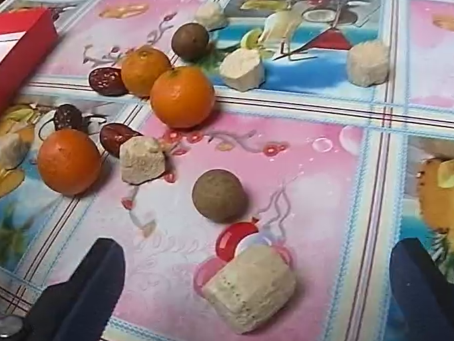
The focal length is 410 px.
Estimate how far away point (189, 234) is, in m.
0.176
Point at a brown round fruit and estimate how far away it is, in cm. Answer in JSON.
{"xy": [218, 196], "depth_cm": 16.6}
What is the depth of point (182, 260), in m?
0.166
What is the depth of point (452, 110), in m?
0.207
